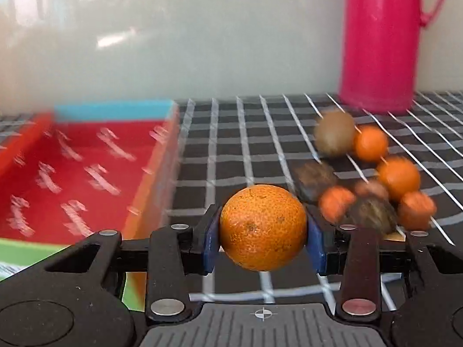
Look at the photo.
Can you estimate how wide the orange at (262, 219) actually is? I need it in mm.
~32mm
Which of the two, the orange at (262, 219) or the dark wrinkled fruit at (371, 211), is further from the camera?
The dark wrinkled fruit
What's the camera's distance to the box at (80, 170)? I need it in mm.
~319mm
